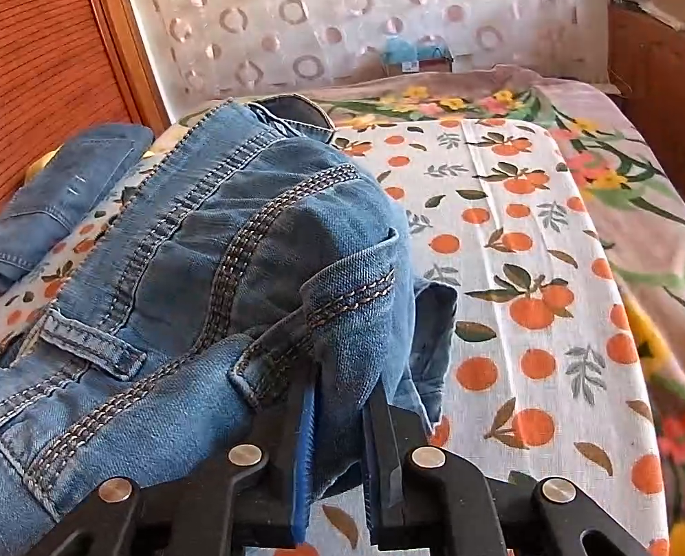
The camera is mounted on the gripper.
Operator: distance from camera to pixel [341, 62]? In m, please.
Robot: Around 1.978 m.
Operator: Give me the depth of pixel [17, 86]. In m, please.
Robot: 0.778 m or so.
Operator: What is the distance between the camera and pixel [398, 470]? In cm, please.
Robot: Its depth is about 7.5 cm.
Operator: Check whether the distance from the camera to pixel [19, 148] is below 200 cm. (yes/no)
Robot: Yes.
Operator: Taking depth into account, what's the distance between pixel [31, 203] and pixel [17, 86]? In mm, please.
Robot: approx 653 mm
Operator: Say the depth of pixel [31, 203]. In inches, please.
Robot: 18.3 in, roughly.
